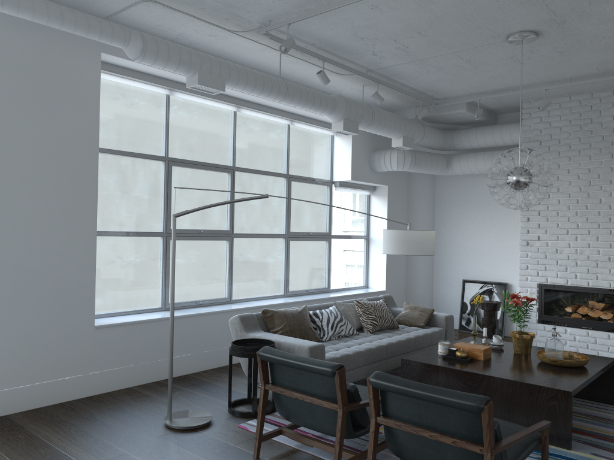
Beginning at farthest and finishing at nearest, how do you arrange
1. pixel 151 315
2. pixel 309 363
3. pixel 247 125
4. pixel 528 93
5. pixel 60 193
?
1. pixel 247 125
2. pixel 528 93
3. pixel 151 315
4. pixel 60 193
5. pixel 309 363

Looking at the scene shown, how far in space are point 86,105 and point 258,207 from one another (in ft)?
67.4

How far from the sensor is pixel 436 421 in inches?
103

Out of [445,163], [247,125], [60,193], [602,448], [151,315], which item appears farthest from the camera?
[247,125]

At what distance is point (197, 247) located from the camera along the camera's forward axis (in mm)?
21598

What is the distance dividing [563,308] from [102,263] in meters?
15.3

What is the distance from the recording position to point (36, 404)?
4171mm

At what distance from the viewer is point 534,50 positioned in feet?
16.7

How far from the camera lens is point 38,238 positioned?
13.7 feet

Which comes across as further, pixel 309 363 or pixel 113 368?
pixel 113 368

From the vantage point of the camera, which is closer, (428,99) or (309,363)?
(309,363)

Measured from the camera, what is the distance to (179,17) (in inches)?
177

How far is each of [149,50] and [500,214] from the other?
5.57 metres

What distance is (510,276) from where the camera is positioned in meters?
7.64

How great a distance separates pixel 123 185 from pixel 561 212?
51.3 feet

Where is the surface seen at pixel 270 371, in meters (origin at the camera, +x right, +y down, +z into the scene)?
(-0.23, 0.90, 3.40)

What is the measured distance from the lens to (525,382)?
3750 mm

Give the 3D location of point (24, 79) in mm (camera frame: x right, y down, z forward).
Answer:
(-2169, -1159, 4087)

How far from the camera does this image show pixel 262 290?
2481 centimetres

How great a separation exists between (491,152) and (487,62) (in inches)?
85.2

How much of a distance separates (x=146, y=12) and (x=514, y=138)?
16.4ft

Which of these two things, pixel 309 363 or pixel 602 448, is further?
pixel 602 448

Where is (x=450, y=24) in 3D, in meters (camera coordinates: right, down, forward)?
(1.21, -1.75, 4.51)
